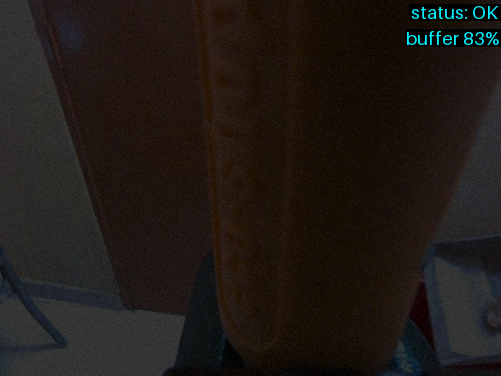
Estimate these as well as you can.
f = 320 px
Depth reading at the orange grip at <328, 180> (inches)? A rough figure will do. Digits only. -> 2
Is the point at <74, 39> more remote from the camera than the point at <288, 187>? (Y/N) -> Y
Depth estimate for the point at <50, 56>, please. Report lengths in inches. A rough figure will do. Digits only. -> 32
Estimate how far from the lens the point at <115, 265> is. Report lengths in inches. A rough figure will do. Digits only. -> 44
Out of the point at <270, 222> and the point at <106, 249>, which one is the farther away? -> point at <106, 249>
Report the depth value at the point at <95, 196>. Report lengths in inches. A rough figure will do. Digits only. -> 39
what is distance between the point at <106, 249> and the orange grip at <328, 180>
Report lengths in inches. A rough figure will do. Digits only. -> 46
